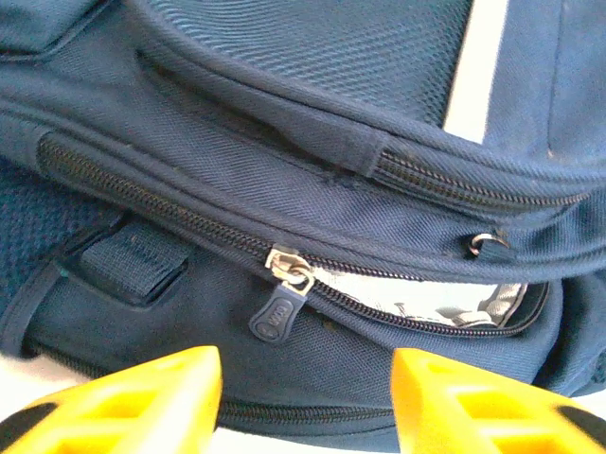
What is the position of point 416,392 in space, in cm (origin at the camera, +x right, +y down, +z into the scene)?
(2.3, 3.3, 7.6)

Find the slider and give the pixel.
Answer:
[289,268]

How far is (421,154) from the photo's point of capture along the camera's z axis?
3.81 inches

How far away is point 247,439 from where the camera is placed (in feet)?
0.507

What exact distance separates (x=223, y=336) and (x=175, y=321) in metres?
0.018

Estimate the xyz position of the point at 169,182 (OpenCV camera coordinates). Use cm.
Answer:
(-3.8, -1.4, 10.8)

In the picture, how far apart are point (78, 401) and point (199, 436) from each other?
2.6 cm

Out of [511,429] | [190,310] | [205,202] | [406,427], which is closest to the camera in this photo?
[511,429]

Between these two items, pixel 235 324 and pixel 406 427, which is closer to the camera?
pixel 406 427

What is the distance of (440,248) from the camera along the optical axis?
11.1 centimetres

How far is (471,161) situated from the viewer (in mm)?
97

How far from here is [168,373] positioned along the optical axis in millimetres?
77

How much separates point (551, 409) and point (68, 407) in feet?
0.271

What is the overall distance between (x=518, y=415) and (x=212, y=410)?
0.065m

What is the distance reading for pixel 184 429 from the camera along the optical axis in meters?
0.070

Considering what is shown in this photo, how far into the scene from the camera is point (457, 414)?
0.202ft

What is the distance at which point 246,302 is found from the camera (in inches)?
4.93

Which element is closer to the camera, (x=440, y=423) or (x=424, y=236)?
(x=440, y=423)
